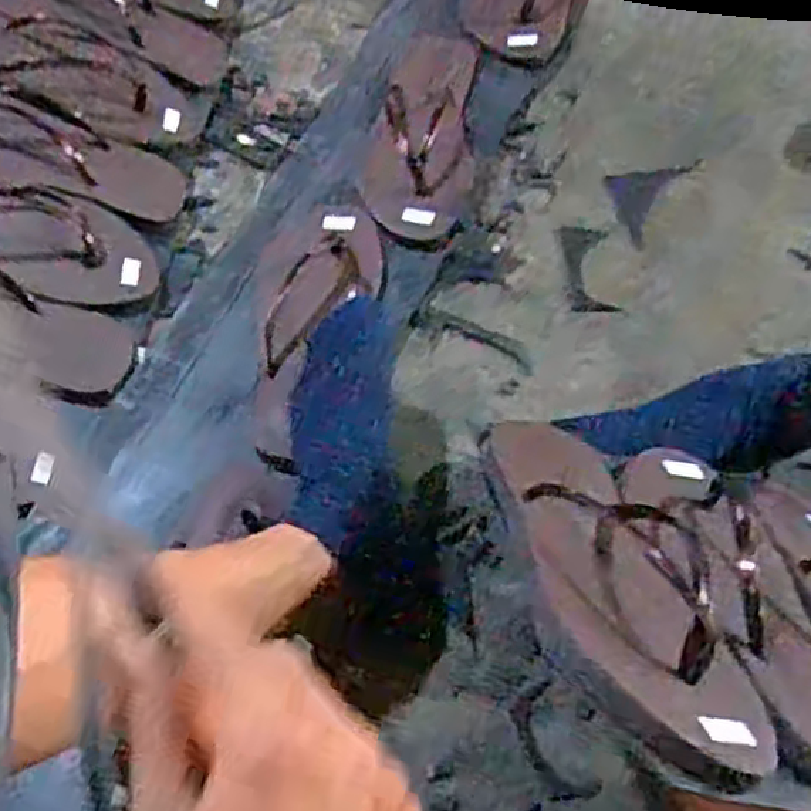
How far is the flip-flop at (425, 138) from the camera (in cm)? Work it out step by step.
Opposite edges: (446, 37), (403, 241)
Actual size ≈ 17.6 cm
Apparent size = √((446 - 403)² + (241 - 37)²) = 208 px
Focal length ≈ 970 px
Depth = focal length × actual size / apparent size = 970 × 17.6 / 208 = 82.1 cm
